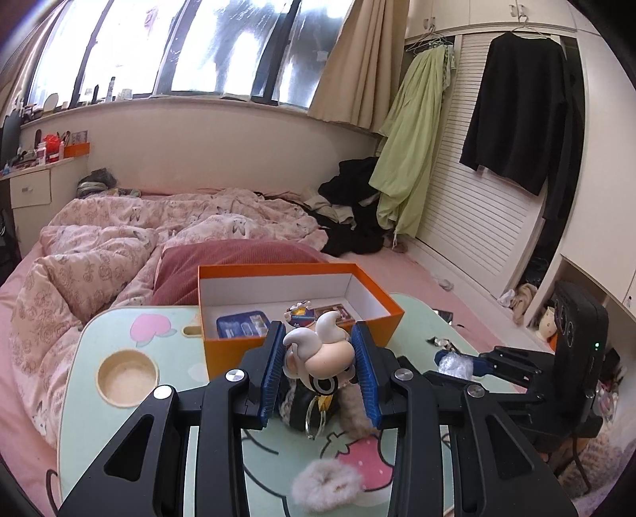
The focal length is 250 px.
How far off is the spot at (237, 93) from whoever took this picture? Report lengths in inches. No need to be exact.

Depth: 44 inches.

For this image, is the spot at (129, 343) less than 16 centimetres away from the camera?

no

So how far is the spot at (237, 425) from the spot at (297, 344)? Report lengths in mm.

They're about 47 millimetres apart.

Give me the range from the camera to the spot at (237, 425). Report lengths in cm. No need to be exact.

I'd say 6 centimetres.

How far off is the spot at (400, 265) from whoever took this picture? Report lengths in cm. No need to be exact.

Looks like 109 centimetres.

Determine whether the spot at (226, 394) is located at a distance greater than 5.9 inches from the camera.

no

